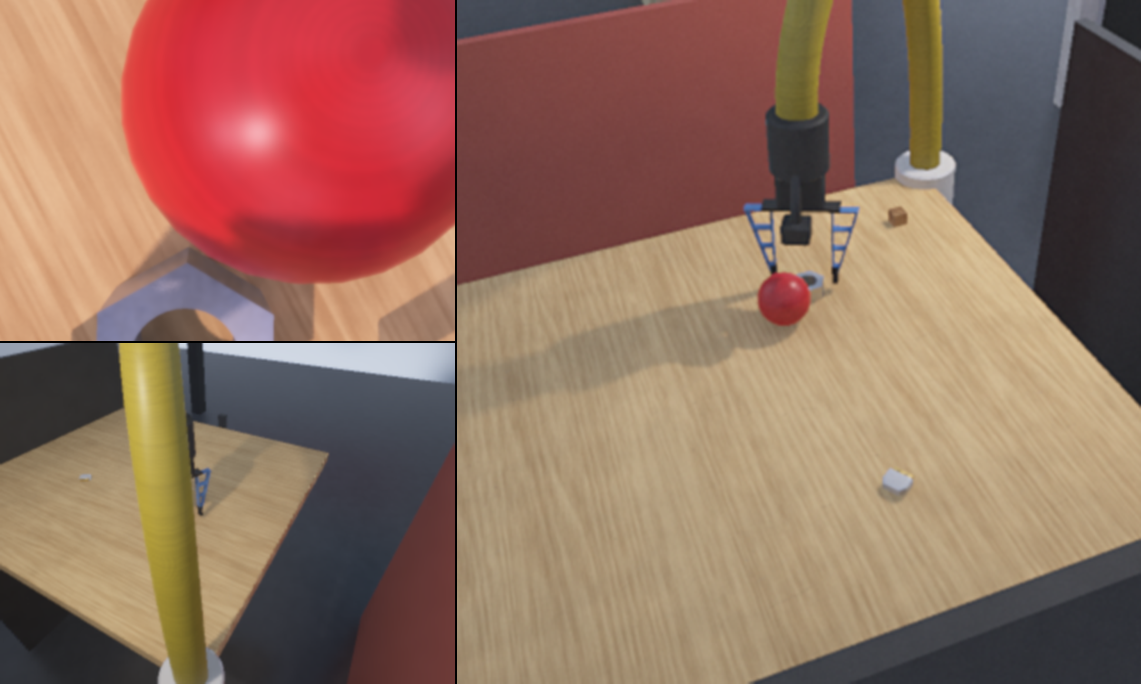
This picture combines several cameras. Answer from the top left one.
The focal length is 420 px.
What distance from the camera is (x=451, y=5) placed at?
0.050 metres

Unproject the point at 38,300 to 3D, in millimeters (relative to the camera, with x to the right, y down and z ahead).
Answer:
(-50, 35, 110)

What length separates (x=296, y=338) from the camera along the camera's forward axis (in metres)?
0.114

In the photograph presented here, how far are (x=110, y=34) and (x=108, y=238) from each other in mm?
55

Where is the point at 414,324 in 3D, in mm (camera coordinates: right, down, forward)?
(50, 41, 116)

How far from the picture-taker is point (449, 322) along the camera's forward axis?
0.117 m

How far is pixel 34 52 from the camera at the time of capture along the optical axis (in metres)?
0.110

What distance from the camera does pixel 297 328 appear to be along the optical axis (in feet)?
0.375

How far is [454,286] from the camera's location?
0.384ft

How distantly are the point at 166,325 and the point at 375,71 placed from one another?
0.089 meters

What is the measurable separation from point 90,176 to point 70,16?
4.3cm

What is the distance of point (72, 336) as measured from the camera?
110 mm

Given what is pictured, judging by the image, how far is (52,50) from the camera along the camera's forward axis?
110 mm

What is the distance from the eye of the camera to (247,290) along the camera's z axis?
0.103 m

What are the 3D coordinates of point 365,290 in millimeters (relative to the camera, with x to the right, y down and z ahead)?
(37, 32, 115)
